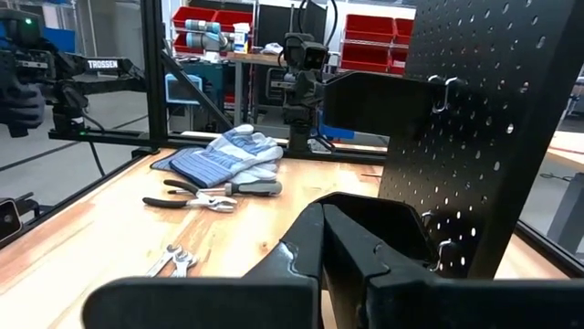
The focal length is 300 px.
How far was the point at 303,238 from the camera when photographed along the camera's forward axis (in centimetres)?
7.6

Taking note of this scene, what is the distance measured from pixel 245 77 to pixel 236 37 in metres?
0.381

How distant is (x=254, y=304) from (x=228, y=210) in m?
0.460

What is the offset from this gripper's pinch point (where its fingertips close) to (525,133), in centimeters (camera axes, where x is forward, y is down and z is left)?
(6.5, -3.7, -12.9)

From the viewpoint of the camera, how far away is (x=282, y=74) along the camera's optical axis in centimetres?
60.9

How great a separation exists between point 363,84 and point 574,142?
132.5 centimetres

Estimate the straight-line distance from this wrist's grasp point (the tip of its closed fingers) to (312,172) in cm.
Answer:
57.6

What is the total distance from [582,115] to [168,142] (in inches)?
207.17

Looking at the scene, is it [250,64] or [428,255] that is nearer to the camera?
[428,255]

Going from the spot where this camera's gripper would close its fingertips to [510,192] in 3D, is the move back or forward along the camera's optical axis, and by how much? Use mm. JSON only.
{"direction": "forward", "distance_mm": 78}

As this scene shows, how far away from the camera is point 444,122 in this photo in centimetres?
27.4

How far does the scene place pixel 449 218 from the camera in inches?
9.71

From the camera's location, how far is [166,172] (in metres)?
0.614

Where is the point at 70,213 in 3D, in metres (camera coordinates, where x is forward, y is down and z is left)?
(0.436, 0.072, 0.333)

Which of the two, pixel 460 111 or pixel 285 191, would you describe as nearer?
pixel 460 111

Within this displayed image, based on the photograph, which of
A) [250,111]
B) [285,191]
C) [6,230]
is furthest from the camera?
[250,111]

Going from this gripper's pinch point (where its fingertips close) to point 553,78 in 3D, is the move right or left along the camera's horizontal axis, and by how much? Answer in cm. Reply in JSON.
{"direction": "right", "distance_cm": 13.3}

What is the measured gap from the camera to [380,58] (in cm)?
202.1

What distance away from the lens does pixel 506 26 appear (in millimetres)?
203

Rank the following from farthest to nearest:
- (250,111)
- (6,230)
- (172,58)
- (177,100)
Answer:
(250,111) > (177,100) > (172,58) > (6,230)

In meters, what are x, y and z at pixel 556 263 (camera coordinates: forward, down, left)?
(0.424, 0.143, -0.383)

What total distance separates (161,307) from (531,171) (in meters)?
0.218

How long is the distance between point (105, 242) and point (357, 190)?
443mm

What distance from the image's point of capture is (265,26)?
4717 millimetres

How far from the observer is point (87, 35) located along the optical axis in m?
4.228

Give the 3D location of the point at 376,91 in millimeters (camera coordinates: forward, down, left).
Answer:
(281, -70, -80)

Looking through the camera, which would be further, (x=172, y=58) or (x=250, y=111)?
(x=250, y=111)
